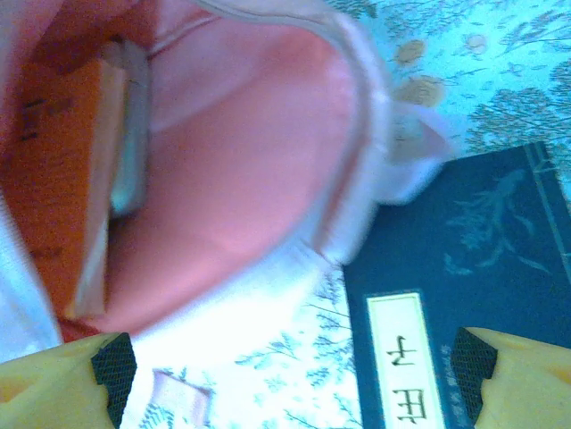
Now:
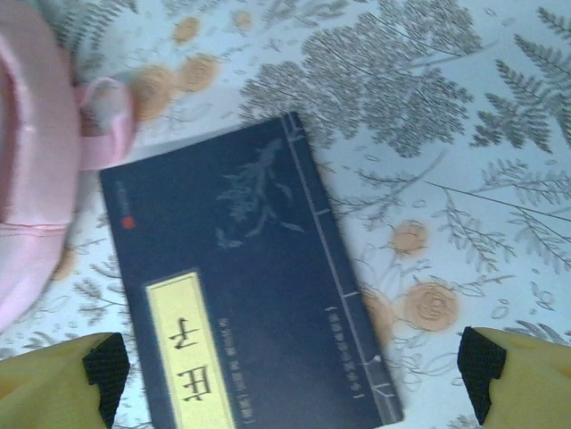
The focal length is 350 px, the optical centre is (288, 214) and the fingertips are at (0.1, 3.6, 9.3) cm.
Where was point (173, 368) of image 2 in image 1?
[388, 384]
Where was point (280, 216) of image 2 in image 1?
[518, 251]
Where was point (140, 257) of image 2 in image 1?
[364, 270]
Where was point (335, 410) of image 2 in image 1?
out of view
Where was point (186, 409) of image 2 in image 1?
[398, 427]
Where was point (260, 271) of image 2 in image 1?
[491, 304]
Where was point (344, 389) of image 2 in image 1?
out of view
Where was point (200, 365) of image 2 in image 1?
[417, 388]
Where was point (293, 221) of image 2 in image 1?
[534, 257]
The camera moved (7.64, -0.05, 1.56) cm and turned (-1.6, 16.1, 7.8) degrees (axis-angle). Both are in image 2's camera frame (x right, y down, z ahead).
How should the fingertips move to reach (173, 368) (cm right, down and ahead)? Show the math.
Same point in image 1: (388, 384)
Lens distortion: small
Without the rotation = (388, 384) rotated by (1.6, -16.1, -7.8) degrees = (307, 357)
Disparity in x = 307 - 173 = 134 px
Pixels from centre = 307 - 288 = 19 px
Depth = (focal length * move right - pixels from centre * move ahead) / disparity = (350 * 7.64 - 19 * 1.56) / 134 = (2674 - 29.64) / 134 = 2644.36 / 134 = 19.7 cm
Right of the camera = (x - centre x) * depth / focal length = (173 - 288) * 19.7 / 350 = -6.5 cm
Down from the camera = (y - centre y) * depth / focal length = (368 - 214) * 19.7 / 350 = 8.7 cm
Offset = (right, down, depth) - fingertips = (-6.5, 8.7, 19.7) - (0.1, 3.6, 9.3) = (-6.6, 5.1, 10.4) cm
Would the fingertips close on that exact spot? no
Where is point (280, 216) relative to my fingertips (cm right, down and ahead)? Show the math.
Same point in image 1: (518, 251)
Lens distortion: small
Without the rotation = (518, 251) rotated by (1.6, -16.1, -7.8) degrees = (398, 216)
Disparity in x = 398 - 280 = 118 px
Pixels from centre = 398 - 288 = 110 px
Depth = (focal length * move right - pixels from centre * move ahead) / disparity = (350 * 7.64 - 110 * 1.56) / 118 = (2674 - 171.6) / 118 = 2502.4 / 118 = 21.2 cm
Right of the camera = (x - centre x) * depth / focal length = (280 - 288) * 21.2 / 350 = -0.5 cm
Down from the camera = (y - centre y) * depth / focal length = (216 - 214) * 21.2 / 350 = 0.1 cm
Offset = (right, down, depth) - fingertips = (-0.5, 0.1, 21.2) - (0.1, 3.6, 9.3) = (-0.6, -3.5, 11.9) cm
Would the fingertips close on that exact spot? no
